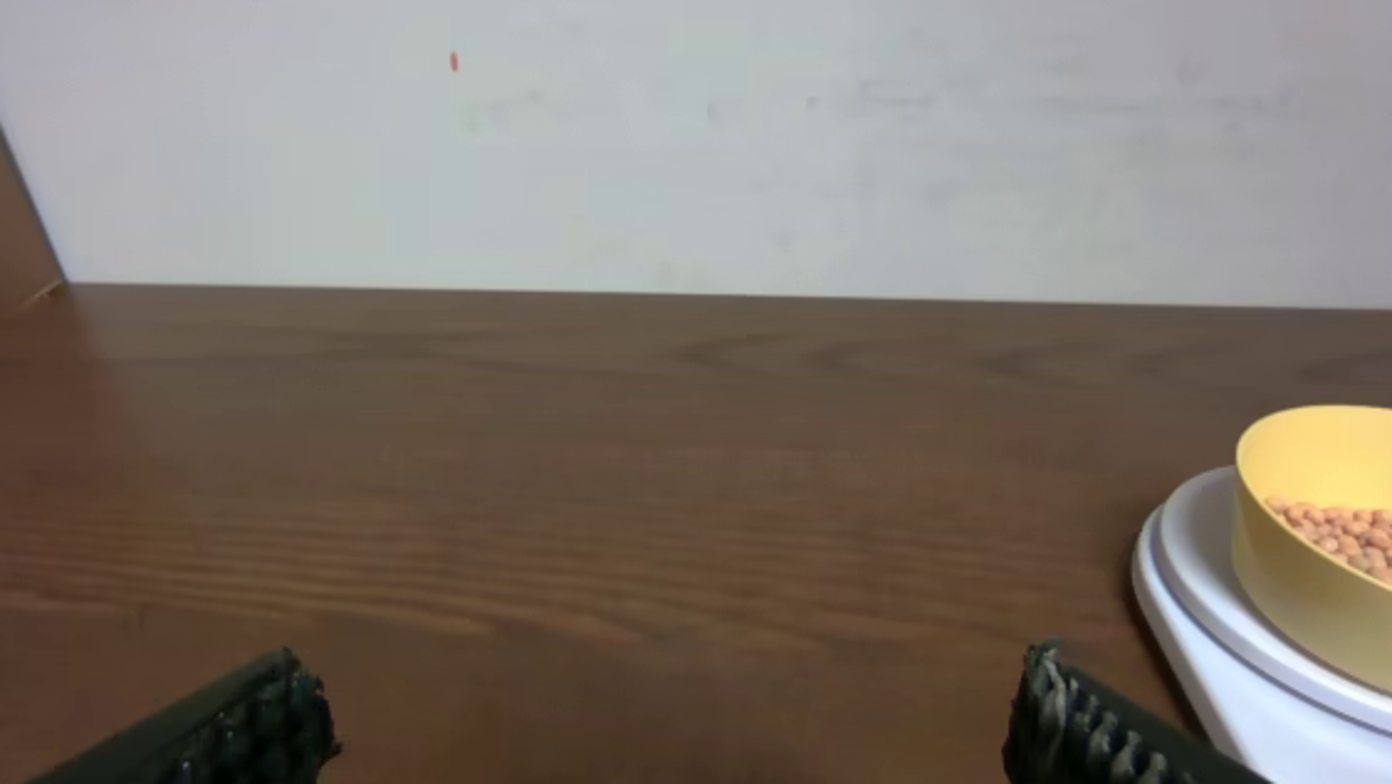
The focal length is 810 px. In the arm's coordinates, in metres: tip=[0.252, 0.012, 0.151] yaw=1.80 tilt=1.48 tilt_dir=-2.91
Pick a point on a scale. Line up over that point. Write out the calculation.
Scale: pixel (1351, 745)
Spot straight below the gripper: below the picture
Offset right in the picture ≈ 0.209 m
Offset up in the picture ≈ 0.096 m
Picture right, in the arm's axes = (cos(yaw), sin(yaw)) = (cos(1.80), sin(1.80)) = (-0.227, 0.974)
Picture up, in the arm's axes = (-sin(yaw), cos(yaw)) = (-0.974, -0.227)
Move = offset right × picture right + offset up × picture up = 0.209 × (-0.227, 0.974) + 0.096 × (-0.974, -0.227) = (-0.141, 0.182) m
Target = tip + move = (0.252, 0.012) + (-0.141, 0.182) = (0.111, 0.194) m
Length of the move = √((-0.141)² + 0.182²) = 0.230 m
Lined up to begin with (within 0.02 m)? 0.230 ≥ 0.02, so no
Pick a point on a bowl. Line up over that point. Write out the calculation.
Bowl: pixel (1363, 458)
Spot straight below the gripper: below the picture
Offset right in the picture ≈ 0.262 m
Offset up in the picture ≈ 0.189 m
Picture right, in the arm's axes = (cos(yaw), sin(yaw)) = (cos(1.80), sin(1.80)) = (-0.227, 0.974)
Picture up, in the arm's axes = (-sin(yaw), cos(yaw)) = (-0.974, -0.227)
Move = offset right × picture right + offset up × picture up = 0.262 × (-0.227, 0.974) + 0.189 × (-0.974, -0.227) = (-0.244, 0.212) m
Target = tip + move = (0.252, 0.012) + (-0.244, 0.212) = (0.008, 0.224) m
Length of the move = √((-0.244)² + 0.212²) = 0.323 m
Lined up to begin with (within 0.02 m)? 0.323 ≥ 0.02, so no
